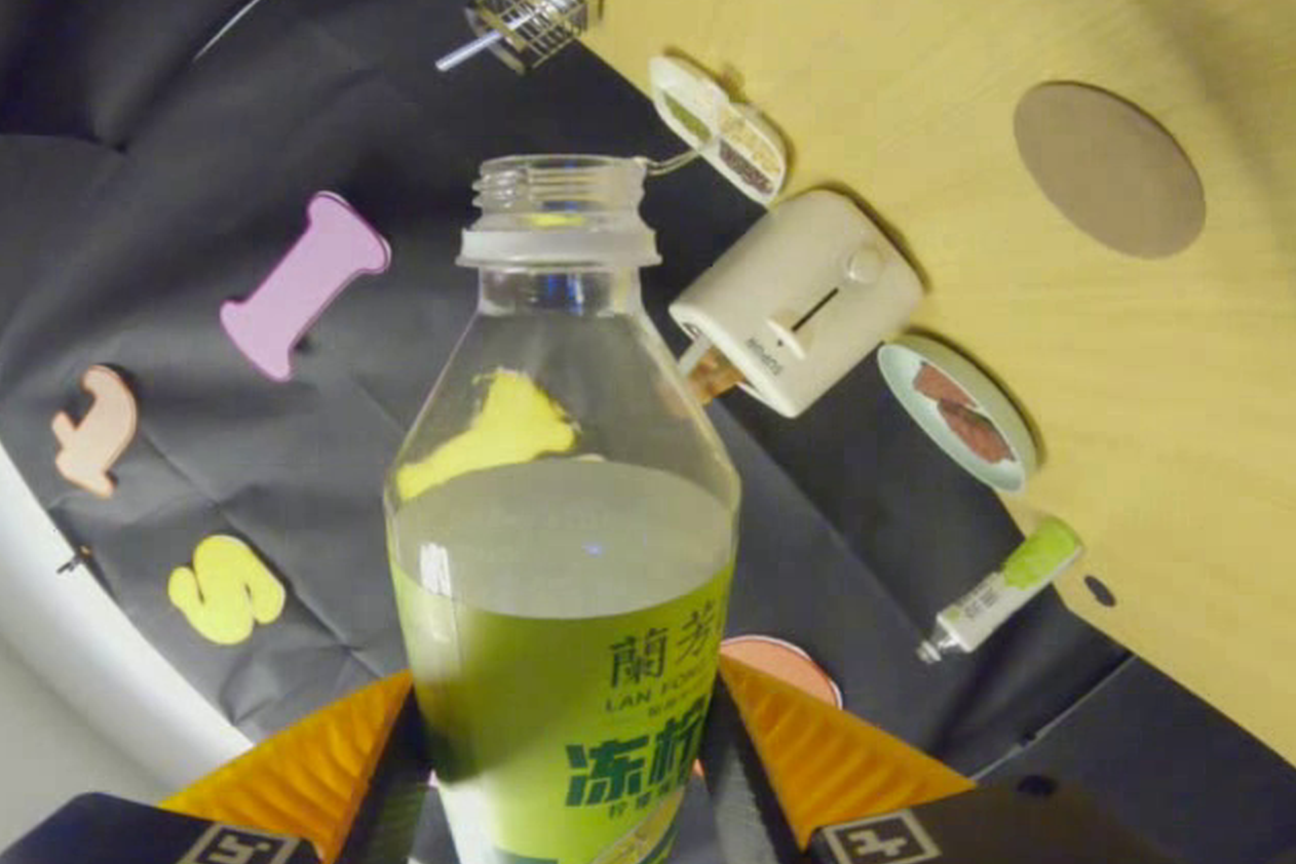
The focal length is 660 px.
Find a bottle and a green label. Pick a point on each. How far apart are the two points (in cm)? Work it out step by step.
Bottle: pixel (561, 487), depth ~ 9.6 cm
Green label: pixel (561, 696), depth ~ 9.3 cm
Difference across the image ~ 3.9 cm
Depth difference = 9.6 - 9.3 = 0.3 cm
Distance = sqrt(difference across the image**2 + depth difference**2) = sqrt(3.9**2 + 0.3**2) = 3.9 cm
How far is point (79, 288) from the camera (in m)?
0.954
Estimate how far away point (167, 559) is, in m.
1.015
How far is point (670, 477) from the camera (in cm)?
9.9
